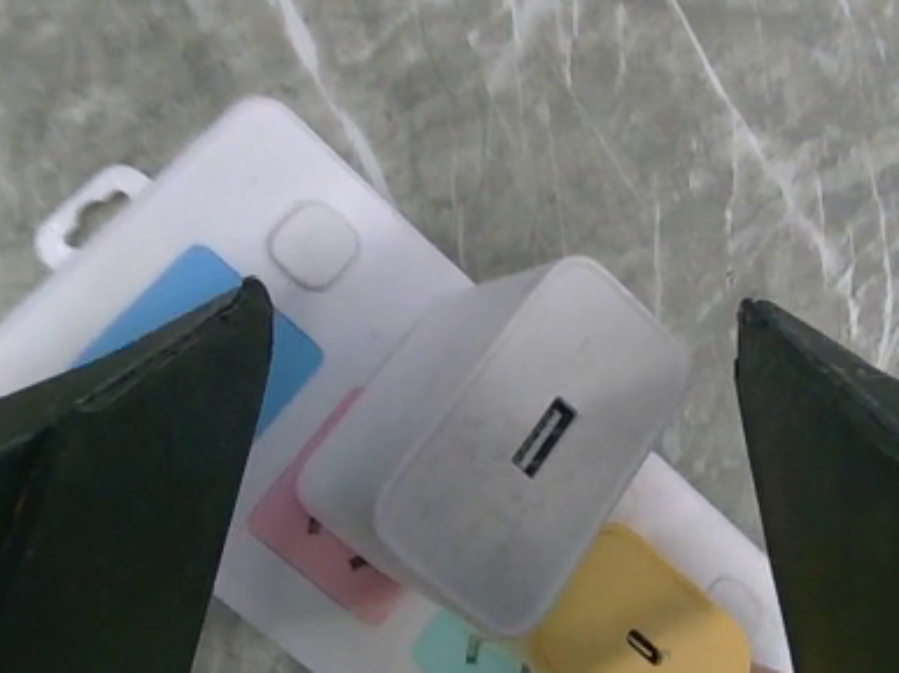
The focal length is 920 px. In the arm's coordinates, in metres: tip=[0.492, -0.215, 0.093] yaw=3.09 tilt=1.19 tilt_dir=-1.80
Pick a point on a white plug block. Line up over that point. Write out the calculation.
White plug block: at (476, 469)
Where the gripper would land: (501, 314)
Error right in the picture ~ -0.007 m
Error up in the picture ~ -0.024 m
Picture right, in the arm's axes = (cos(yaw), sin(yaw)) = (cos(3.09), sin(3.09)) = (-0.999, 0.052)
Picture up, in the arm's axes = (-sin(yaw), cos(yaw)) = (-0.052, -0.999)
Move = error right * picture right + error up * picture up = -0.007 * (-0.999, 0.052) + (-0.024) * (-0.052, -0.999) = (0.008, 0.024) m
Target = tip + move = (0.492, -0.215) + (0.008, 0.024) = (0.500, -0.191) m
Distance to move = sqrt(0.008**2 + 0.024**2) = 0.025 m
Lined up already (within 0.02 m)? 0.025 >= 0.02, so no
